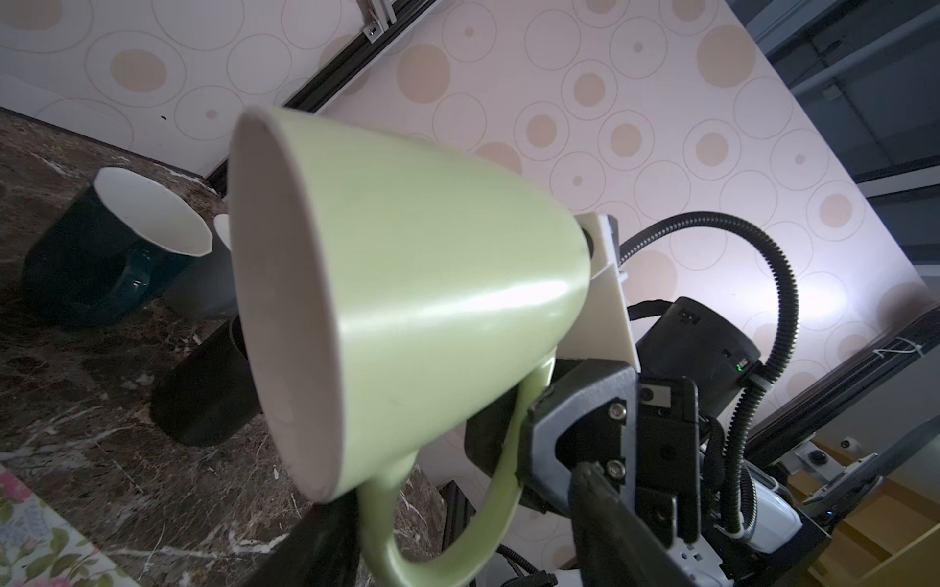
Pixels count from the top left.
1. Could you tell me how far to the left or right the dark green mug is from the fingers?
left 24.5 cm
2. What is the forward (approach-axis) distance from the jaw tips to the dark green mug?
about 16.8 cm
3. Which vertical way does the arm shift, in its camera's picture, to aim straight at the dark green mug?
up
